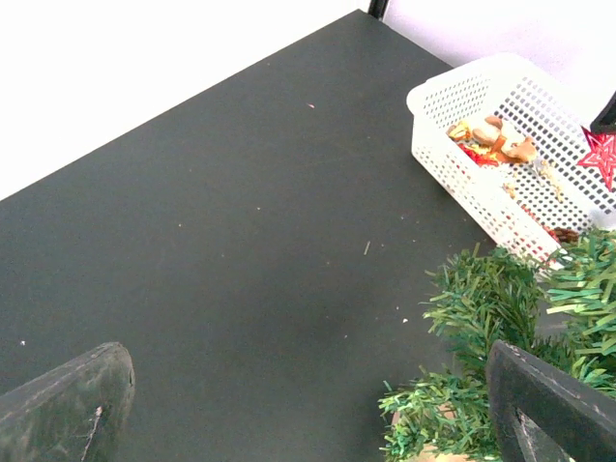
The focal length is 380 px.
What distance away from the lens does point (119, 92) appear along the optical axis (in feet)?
1.693

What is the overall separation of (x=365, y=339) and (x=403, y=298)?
7.8 centimetres

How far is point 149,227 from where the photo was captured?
492mm

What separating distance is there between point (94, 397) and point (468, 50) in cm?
90.6

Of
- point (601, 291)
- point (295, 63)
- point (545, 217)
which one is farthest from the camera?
point (295, 63)

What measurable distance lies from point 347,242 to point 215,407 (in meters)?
0.259

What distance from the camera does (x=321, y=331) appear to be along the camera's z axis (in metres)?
0.452

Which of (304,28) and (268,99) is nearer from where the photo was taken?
(268,99)

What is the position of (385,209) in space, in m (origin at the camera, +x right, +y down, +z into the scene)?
(0.113, -0.032, 0.554)

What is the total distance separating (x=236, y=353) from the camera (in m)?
0.427

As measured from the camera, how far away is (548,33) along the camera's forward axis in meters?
0.675

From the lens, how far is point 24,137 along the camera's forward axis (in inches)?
18.04

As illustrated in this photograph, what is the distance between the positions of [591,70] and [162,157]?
2.441 feet

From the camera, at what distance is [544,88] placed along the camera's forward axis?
59.9 cm

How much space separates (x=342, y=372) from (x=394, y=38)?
67.0 centimetres

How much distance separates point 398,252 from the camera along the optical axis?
1.704 feet

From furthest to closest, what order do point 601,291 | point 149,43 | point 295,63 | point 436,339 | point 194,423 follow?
1. point 295,63
2. point 149,43
3. point 436,339
4. point 194,423
5. point 601,291

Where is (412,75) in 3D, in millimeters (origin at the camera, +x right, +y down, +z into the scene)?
(199, -296, 721)

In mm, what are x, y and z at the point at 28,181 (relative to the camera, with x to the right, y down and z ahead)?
(-369, -66, 498)

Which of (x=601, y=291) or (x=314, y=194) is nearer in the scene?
(x=601, y=291)

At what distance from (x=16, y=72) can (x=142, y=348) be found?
328 millimetres

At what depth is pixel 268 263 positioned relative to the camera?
1.600 ft

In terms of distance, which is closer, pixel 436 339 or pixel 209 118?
pixel 436 339
